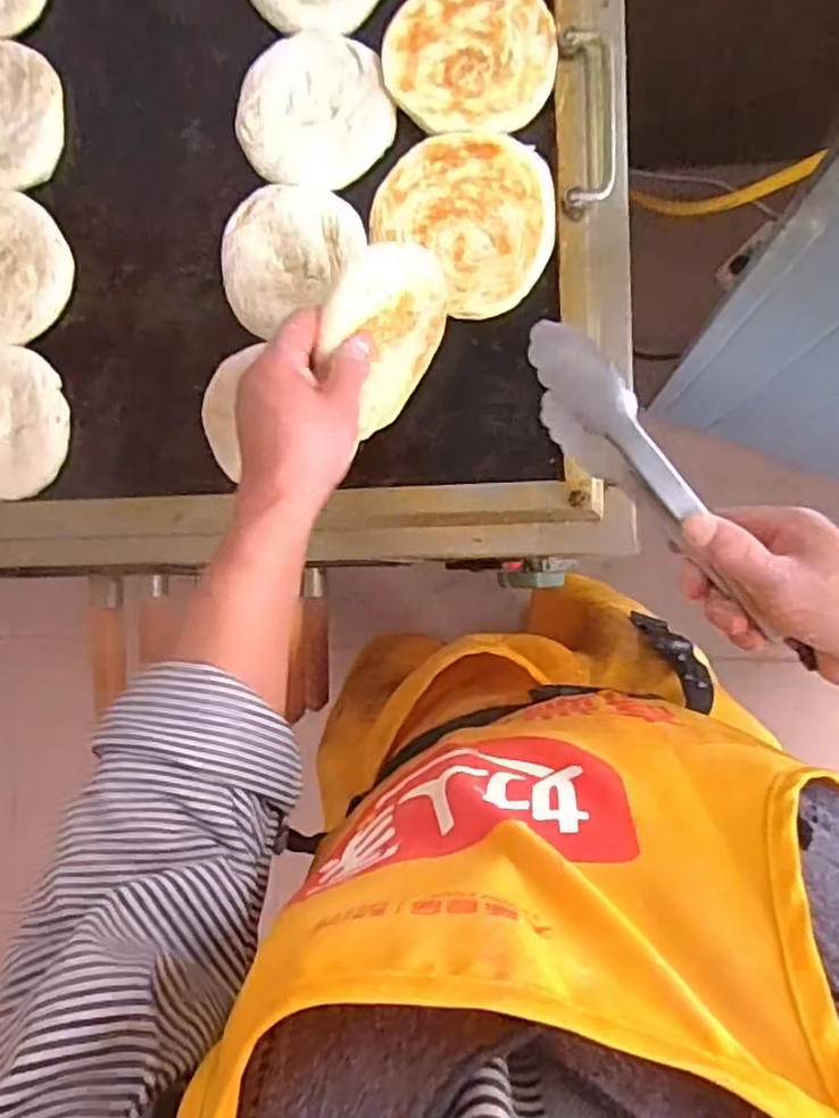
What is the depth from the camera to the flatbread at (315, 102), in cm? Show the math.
Edges: (235, 113), (397, 114)
True size parallel to the image plane ≈ 12.7 cm
Size in the image = √((397 − 235)² + (114 − 113)²) = 162 px
Focal length ≈ 740 px
Depth = focal length × true size / size in the image = 740 × 12.7 / 162 = 58.0 cm
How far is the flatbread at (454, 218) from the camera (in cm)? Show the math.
Edges: (461, 133), (461, 320)
True size parallel to the image plane ≈ 14.2 cm
Size in the image = 320 − 133 = 187 px
Depth = focal length × true size / size in the image = 740 × 14.2 / 187 = 56.2 cm
